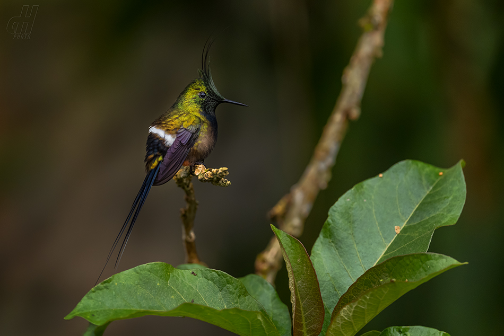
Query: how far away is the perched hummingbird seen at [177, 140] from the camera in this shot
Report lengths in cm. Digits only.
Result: 19
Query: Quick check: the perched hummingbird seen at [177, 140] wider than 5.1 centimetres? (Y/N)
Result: N
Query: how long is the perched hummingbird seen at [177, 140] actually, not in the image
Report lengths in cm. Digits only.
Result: 10
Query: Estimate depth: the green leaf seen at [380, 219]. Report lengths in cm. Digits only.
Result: 24
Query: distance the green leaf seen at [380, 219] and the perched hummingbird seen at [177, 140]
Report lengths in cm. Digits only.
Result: 11
